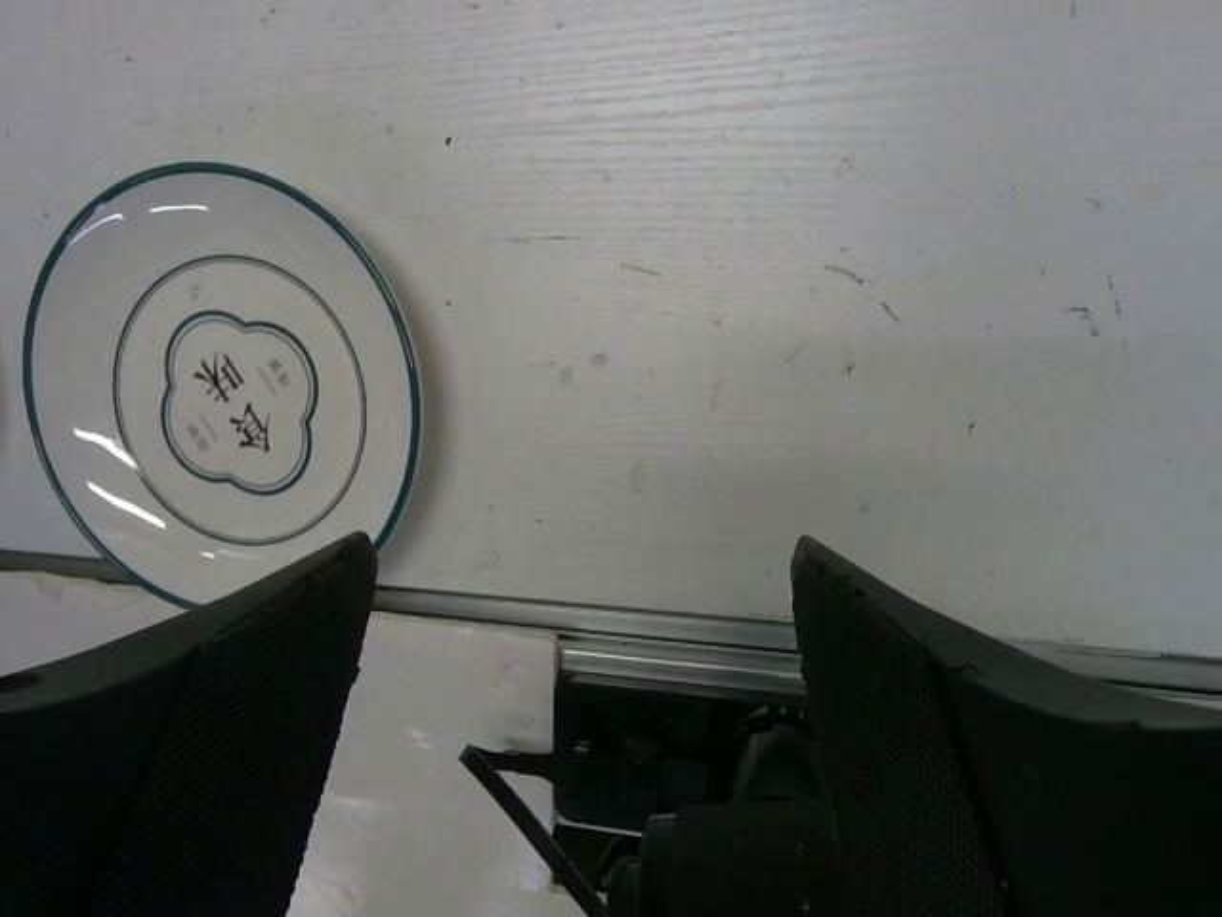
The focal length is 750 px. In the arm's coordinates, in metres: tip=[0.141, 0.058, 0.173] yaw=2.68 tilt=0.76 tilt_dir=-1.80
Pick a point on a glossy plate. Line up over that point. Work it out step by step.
Glossy plate: pixel (222, 386)
Spot straight below the gripper: (682, 450)
Offset right in the image ≈ -0.211 m
Offset up in the image ≈ 0.023 m
Image right, in the arm's axes = (cos(yaw), sin(yaw)) = (cos(2.68), sin(2.68)) = (-0.895, 0.445)
Image up, in the arm's axes = (-sin(yaw), cos(yaw)) = (-0.445, -0.895)
Move = offset right × image right + offset up × image up = -0.211 × (-0.895, 0.445) + 0.023 × (-0.445, -0.895) = (0.179, -0.114) m
Target = tip + move = (0.141, 0.058) + (0.179, -0.114) = (0.320, -0.056) m
Length of the move = √(0.179² + (-0.114)²) = 0.212 m
Lined up before moving (within 0.02 m)? 0.212 ≥ 0.02, so no
